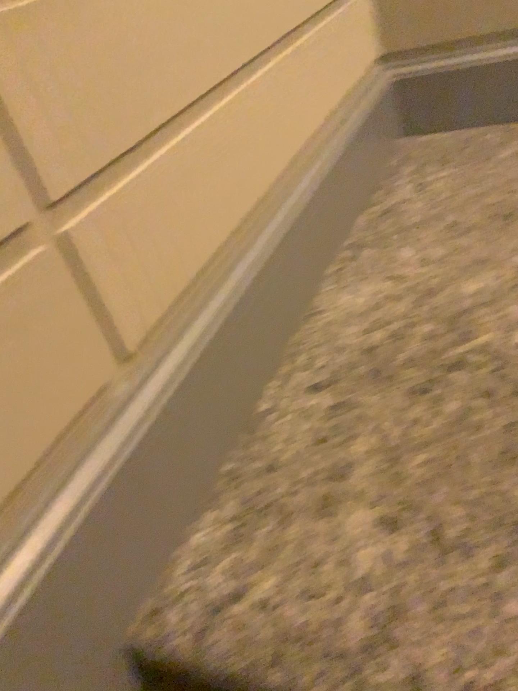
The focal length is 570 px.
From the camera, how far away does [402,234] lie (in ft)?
6.14

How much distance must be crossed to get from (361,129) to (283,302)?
0.93 m

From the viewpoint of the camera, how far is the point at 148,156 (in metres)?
1.07

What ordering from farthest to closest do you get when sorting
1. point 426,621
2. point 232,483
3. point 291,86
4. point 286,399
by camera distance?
point 291,86, point 286,399, point 232,483, point 426,621

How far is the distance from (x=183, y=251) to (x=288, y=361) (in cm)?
46

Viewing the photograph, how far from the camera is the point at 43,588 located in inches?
33.2

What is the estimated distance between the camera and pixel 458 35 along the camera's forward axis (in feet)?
7.64

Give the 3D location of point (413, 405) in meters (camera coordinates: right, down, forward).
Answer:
(0.34, 0.15, 1.25)

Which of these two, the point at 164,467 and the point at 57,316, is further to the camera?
the point at 164,467

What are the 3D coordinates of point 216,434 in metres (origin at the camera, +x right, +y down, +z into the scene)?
(-0.09, 0.20, 1.21)

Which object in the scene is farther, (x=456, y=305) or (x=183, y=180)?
(x=456, y=305)

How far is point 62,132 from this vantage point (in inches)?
35.5

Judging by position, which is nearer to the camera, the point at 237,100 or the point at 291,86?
the point at 237,100

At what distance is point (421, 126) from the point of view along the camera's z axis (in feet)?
8.41

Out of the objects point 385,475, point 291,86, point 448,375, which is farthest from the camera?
point 291,86

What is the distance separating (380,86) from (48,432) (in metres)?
1.99

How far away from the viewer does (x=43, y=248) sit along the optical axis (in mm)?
863

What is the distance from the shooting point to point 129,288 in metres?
1.02

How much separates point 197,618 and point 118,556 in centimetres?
18

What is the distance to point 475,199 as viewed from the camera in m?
1.94

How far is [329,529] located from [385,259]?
970 mm

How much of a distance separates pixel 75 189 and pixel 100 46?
0.23 metres

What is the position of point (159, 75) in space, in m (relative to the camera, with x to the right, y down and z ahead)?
(-0.19, -0.50, 1.08)
